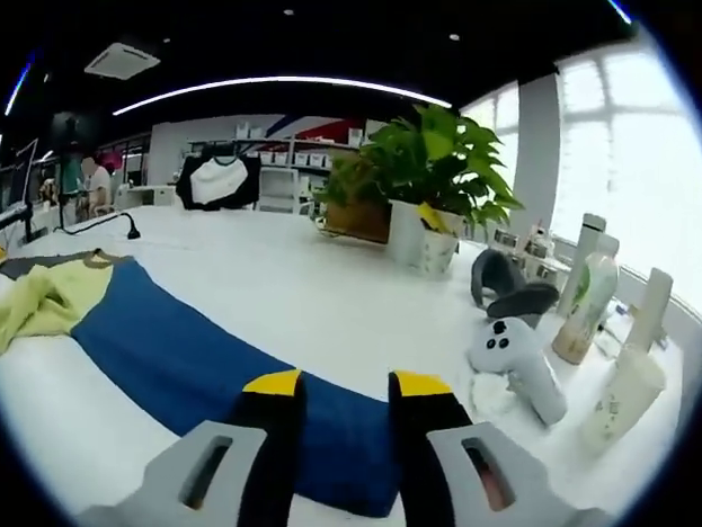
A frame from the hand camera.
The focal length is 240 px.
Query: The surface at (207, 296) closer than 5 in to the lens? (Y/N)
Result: N
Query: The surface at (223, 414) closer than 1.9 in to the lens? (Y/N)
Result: N
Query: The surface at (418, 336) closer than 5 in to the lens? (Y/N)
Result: N
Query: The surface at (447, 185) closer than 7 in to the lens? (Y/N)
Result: N
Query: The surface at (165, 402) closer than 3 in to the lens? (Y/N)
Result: N
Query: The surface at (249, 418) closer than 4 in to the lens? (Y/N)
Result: Y
